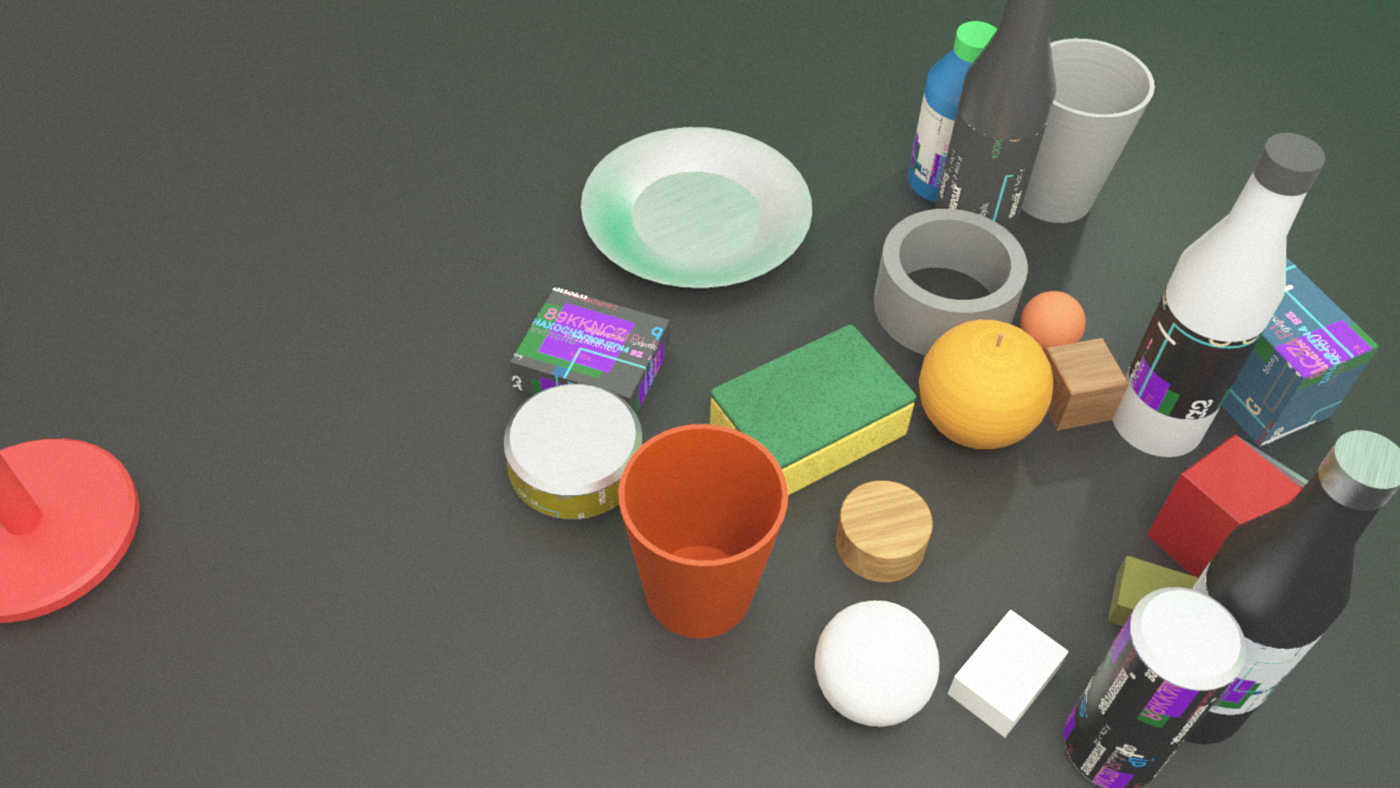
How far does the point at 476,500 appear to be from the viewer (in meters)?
0.78

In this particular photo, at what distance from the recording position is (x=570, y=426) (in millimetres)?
774

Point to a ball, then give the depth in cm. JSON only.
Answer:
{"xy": [877, 663], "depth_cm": 65.0}

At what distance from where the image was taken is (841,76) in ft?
3.44

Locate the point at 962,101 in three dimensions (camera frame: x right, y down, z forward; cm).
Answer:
(17.5, -19.5, 83.6)

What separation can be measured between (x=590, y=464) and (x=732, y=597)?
0.13 meters

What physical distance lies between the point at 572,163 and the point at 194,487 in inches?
14.72

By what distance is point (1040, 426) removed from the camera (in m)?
0.83

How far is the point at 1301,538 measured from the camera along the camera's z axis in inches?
22.13

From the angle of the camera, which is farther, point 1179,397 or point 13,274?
point 13,274

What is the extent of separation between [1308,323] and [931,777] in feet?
1.24

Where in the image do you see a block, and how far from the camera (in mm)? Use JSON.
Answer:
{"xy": [1218, 502], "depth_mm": 710}

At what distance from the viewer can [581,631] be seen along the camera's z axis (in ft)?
2.38

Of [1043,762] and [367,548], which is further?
[367,548]

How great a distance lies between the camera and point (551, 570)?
2.464ft

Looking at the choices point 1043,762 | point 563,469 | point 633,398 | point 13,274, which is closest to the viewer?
point 1043,762

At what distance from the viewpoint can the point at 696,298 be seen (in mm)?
889

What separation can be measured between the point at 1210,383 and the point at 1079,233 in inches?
8.62

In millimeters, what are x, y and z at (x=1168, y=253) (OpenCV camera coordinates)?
(346, -104, 927)
